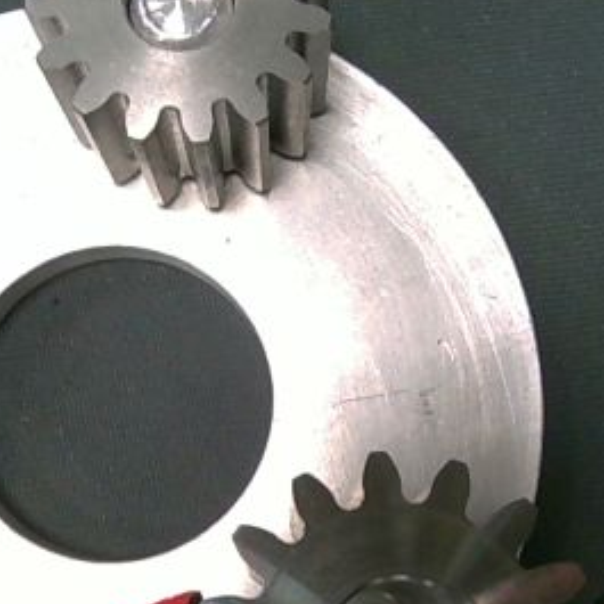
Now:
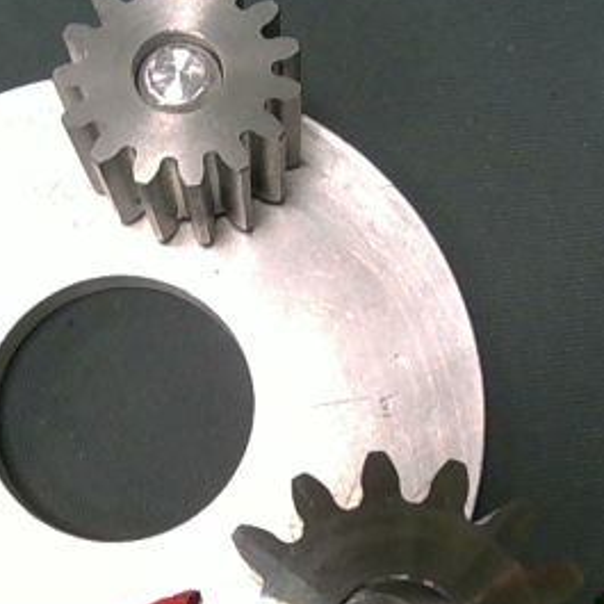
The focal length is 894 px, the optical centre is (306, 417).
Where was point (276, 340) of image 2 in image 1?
[298, 323]
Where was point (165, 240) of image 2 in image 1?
[165, 203]
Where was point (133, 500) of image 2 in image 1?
[132, 510]
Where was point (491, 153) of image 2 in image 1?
[548, 96]
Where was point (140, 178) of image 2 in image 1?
[134, 133]
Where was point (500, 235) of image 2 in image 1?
[559, 195]
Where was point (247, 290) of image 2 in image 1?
[263, 263]
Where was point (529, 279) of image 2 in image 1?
[593, 247]
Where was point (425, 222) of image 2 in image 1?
[472, 180]
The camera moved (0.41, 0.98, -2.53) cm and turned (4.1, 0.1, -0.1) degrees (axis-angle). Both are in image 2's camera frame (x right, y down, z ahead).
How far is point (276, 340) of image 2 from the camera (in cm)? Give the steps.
In image 1: (298, 323)
Lens distortion: small
With the camera's turn undone = (298, 323) rotated by (-4.1, -0.1, 0.1) degrees = (297, 387)
Shift in y = 387 - 340 = 47 px
Pixels from centre = 387 - 417 = -30 px
Depth = (focal length × move down - pixels from centre × move ahead) / shift = (894 × 0.98 - (-30) × (-2.53)) / 47 = (876.12 - 75.9) / 47 = 800.22 / 47 = 17.0 cm
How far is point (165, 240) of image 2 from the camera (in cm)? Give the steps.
In image 1: (165, 203)
Lens distortion: small
With the camera's turn undone = (165, 203) rotated by (-4.1, -0.1, 0.1) degrees = (166, 269)
Shift in y = 269 - 240 = 29 px
Pixels from centre = 269 - 417 = -148 px
Depth = (focal length × move down - pixels from centre × move ahead) / shift = (894 × 0.98 - (-148) × (-2.53)) / 29 = (876.12 - 374.44) / 29 = 501.68 / 29 = 17.3 cm
